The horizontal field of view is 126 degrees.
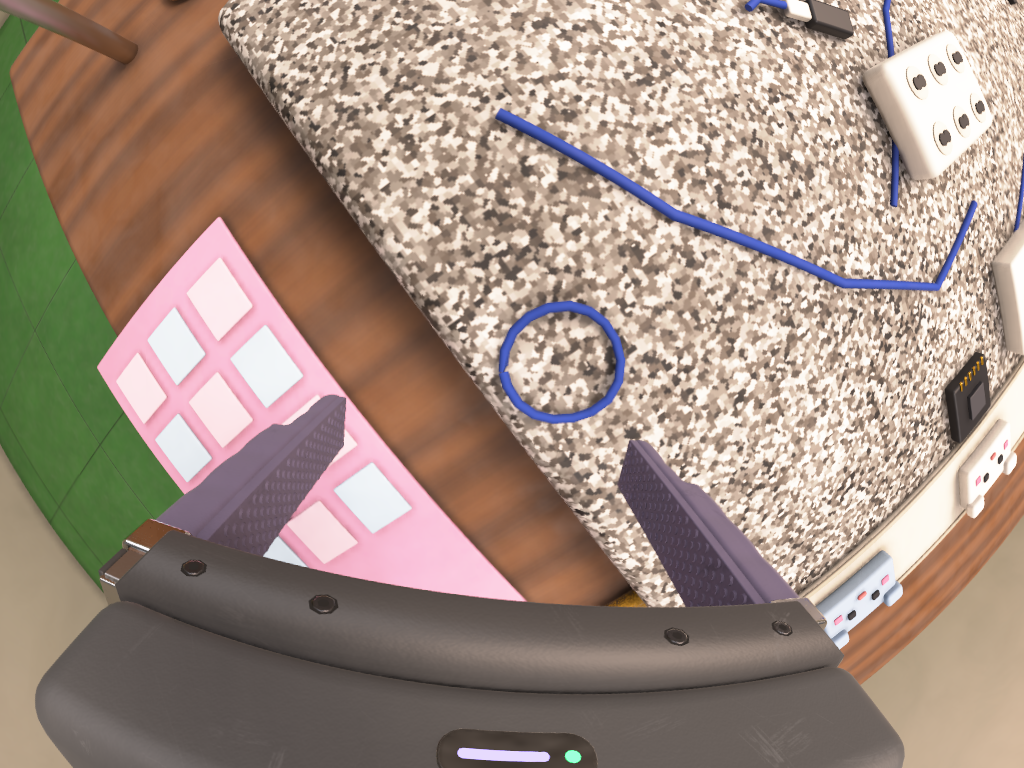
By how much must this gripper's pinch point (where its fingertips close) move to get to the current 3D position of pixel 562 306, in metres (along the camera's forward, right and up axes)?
(0.034, 0.038, 0.067)

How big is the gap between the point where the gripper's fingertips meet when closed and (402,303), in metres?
0.131

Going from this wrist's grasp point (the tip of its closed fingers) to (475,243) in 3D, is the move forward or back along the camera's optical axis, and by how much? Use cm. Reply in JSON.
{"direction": "forward", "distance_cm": 3.4}

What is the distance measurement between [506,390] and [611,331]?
6.6 centimetres

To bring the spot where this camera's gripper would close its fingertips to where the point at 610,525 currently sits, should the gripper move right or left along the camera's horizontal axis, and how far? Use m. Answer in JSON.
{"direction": "right", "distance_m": 0.075}

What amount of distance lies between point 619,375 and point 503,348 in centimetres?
6.5

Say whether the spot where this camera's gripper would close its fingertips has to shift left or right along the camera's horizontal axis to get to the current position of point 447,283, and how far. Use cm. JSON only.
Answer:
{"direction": "left", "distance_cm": 2.3}

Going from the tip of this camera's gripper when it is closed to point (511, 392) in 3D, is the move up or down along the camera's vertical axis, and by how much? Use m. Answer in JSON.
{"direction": "up", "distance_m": 0.022}

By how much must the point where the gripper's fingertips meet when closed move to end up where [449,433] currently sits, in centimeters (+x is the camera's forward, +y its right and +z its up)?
(11.0, -3.1, -0.7)

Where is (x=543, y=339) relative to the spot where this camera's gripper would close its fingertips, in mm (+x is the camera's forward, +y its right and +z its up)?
(49, 29, 51)

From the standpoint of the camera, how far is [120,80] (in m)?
0.228

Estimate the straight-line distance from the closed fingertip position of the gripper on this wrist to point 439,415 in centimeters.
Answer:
11.3

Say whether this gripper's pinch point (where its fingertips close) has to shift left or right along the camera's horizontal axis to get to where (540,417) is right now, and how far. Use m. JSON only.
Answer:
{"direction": "right", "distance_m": 0.027}

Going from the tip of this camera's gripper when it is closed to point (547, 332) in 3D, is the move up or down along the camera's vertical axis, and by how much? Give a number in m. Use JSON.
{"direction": "up", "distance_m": 0.055}

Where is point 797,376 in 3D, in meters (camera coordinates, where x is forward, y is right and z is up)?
(0.269, 0.189, 0.005)

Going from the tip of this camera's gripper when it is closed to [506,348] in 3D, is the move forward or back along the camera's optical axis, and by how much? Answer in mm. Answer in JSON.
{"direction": "forward", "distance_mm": 43}

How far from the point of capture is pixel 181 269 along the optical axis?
27.0cm

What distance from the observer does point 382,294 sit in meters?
0.291

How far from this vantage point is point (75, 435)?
1.002 metres

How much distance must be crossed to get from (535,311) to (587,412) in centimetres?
6.4
